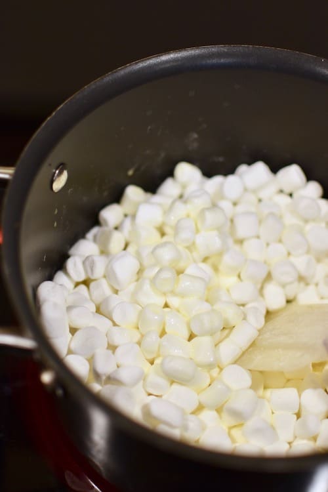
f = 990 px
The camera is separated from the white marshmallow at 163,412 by 38.3 centimeters.
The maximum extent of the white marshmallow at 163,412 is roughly 1.6 centimeters.
